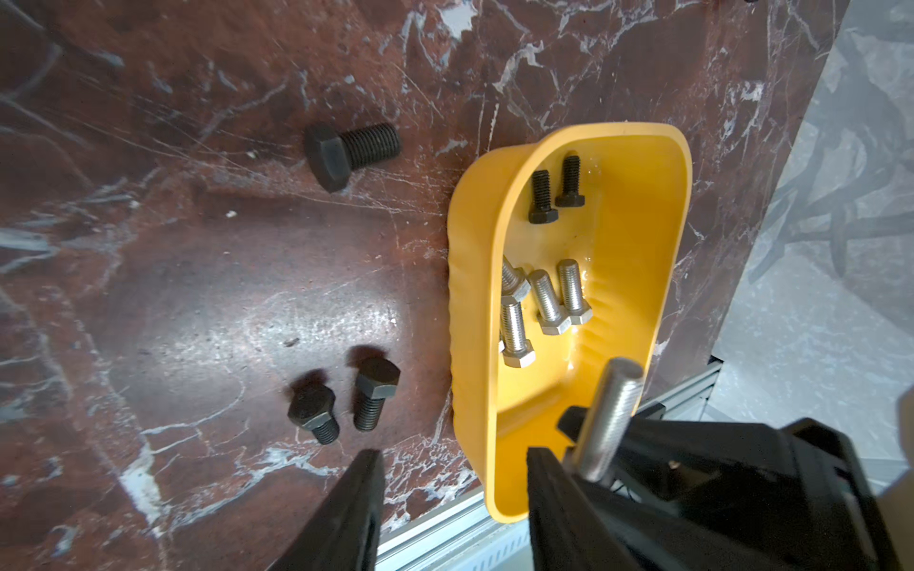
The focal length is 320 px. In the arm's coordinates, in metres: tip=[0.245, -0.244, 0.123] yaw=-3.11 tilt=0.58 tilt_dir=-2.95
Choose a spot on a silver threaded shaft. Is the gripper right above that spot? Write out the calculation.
Silver threaded shaft: pixel (541, 282)
Where the gripper would land: (347, 314)
Error right in the image ≈ 0.135 m
Error up in the image ≈ -0.004 m
Image right, in the arm's axes = (cos(yaw), sin(yaw)) = (cos(-3.11), sin(-3.11)) = (-1.000, -0.032)
Image up, in the arm's axes = (-sin(yaw), cos(yaw)) = (0.032, -1.000)
Move = error right × image right + error up × image up = 0.135 × (-1.000, -0.032) + (-0.004) × (0.032, -1.000) = (-0.135, 0.000) m
Goal = tip + move = (0.245, -0.244) + (-0.135, 0.000) = (0.110, -0.244) m
Length of the move = √((-0.135)² + 0.000²) = 0.135 m
Lined up (within 0.02 m)? 0.135 ≥ 0.02, so no
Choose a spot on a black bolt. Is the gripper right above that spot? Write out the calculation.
Black bolt: pixel (544, 215)
Where the gripper would land: (347, 314)
Error right in the image ≈ 0.128 m
Error up in the image ≈ 0.043 m
Image right, in the arm's axes = (cos(yaw), sin(yaw)) = (cos(-3.11), sin(-3.11)) = (-1.000, -0.032)
Image up, in the arm's axes = (-sin(yaw), cos(yaw)) = (0.032, -1.000)
Move = error right × image right + error up × image up = 0.128 × (-1.000, -0.032) + 0.043 × (0.032, -1.000) = (-0.127, -0.047) m
Goal = tip + move = (0.245, -0.244) + (-0.127, -0.047) = (0.118, -0.291) m
Length of the move = √((-0.127)² + (-0.047)²) = 0.135 m
Lined up (within 0.02 m)? 0.135 ≥ 0.02, so no
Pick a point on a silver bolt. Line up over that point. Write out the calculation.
Silver bolt: pixel (553, 318)
Where the gripper would land: (347, 314)
Error right in the image ≈ 0.147 m
Error up in the image ≈ -0.034 m
Image right, in the arm's axes = (cos(yaw), sin(yaw)) = (cos(-3.11), sin(-3.11)) = (-1.000, -0.032)
Image up, in the arm's axes = (-sin(yaw), cos(yaw)) = (0.032, -1.000)
Move = error right × image right + error up × image up = 0.147 × (-1.000, -0.032) + (-0.034) × (0.032, -1.000) = (-0.148, 0.029) m
Goal = tip + move = (0.245, -0.244) + (-0.148, 0.029) = (0.097, -0.215) m
Length of the move = √((-0.148)² + 0.029²) = 0.151 m
Lined up before moving (within 0.02 m)? 0.151 ≥ 0.02, so no
